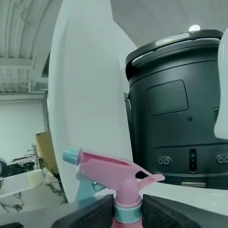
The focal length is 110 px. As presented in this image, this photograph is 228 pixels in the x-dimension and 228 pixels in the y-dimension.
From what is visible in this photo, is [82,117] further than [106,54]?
No

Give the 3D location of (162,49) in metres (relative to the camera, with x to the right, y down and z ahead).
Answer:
(0.174, -0.257, 0.373)

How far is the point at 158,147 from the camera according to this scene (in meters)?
0.39

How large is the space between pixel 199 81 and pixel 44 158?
1.44 metres

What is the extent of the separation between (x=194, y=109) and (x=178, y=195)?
293mm

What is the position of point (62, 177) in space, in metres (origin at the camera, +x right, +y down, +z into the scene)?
(-0.219, 0.244, 0.364)

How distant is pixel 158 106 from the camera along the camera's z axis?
16.13 inches

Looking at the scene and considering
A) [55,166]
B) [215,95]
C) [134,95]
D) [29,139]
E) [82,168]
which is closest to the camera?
[82,168]

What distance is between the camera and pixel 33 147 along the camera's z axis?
141.0cm

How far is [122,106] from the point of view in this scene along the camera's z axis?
42.1 centimetres

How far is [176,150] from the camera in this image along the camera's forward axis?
34.5cm

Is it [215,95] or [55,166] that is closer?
[215,95]

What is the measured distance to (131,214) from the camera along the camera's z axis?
0.07 m

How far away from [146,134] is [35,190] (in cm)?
59.2

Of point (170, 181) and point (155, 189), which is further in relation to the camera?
point (170, 181)

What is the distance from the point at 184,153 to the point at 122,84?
370mm

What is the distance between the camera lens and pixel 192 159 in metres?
0.30

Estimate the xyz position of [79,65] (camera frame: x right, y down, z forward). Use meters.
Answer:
(-0.112, -0.156, 0.340)

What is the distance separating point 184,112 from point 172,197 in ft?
0.96

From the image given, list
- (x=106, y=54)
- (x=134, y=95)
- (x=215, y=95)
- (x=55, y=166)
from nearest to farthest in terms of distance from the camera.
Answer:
(x=215, y=95) → (x=106, y=54) → (x=134, y=95) → (x=55, y=166)

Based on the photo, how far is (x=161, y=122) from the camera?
39.4 cm

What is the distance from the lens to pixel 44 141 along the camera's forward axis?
1.09 metres

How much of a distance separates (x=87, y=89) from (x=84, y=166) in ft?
0.94
